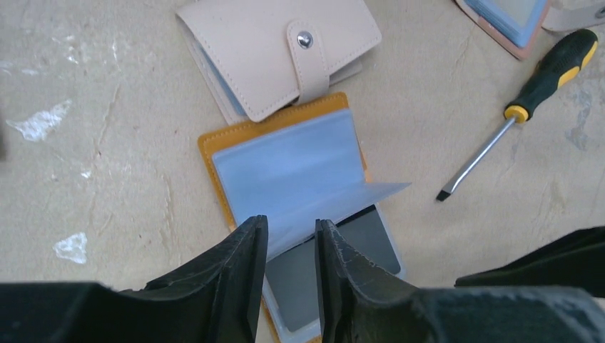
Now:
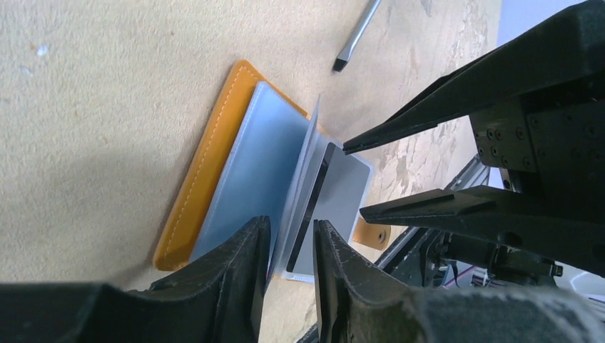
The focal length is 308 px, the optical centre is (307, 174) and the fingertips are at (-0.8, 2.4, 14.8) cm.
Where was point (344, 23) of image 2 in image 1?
[453, 162]
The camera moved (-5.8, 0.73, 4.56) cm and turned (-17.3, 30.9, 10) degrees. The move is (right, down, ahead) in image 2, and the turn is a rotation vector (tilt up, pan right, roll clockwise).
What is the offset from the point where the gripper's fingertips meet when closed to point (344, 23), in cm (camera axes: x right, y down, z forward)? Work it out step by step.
Match in image 1: (453, 162)
Lens distortion: small
Corrected for the turn = (453, 162) rotated by (17.3, -30.9, -10) degrees = (268, 58)
Shift in x = 268 - 344 = -76 px
Pixels from centre = 268 - 307 = -39 px
Depth = (focal length × move right - pixels from centre × move ahead) / shift = (308 × (-5.8) - (-39) × 4.56) / (-76) = (-1786.4 - (-177.84)) / (-76) = -1608.56 / (-76) = 21.2 cm
Right of the camera = (x - centre x) × depth / focal length = (344 - 307) × 21.2 / 308 = 2.5 cm
Down from the camera = (y - centre y) × depth / focal length = (23 - 174) × 21.2 / 308 = -10.4 cm
Offset = (right, down, depth) - fingertips = (2.5, -10.4, 21.2) - (-0.8, 2.4, 14.8) = (3.3, -12.8, 6.4) cm
Is that point where the fingertips would close? no
